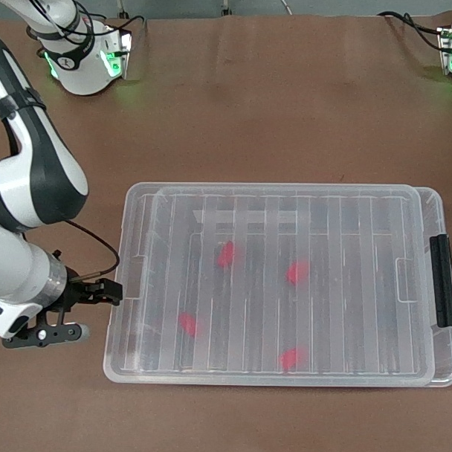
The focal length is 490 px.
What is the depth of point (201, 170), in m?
1.22
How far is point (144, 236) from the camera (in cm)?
95.4
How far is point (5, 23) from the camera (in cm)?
138.9
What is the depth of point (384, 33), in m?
1.36
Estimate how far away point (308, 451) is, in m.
0.98
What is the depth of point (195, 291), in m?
0.92
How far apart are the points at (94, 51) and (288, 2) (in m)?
1.52
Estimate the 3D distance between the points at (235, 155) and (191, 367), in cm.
57.8
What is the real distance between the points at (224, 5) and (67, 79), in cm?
146.1
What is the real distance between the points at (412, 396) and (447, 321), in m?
0.22
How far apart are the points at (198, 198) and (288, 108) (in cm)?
42.2
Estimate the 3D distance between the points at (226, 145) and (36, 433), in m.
0.77
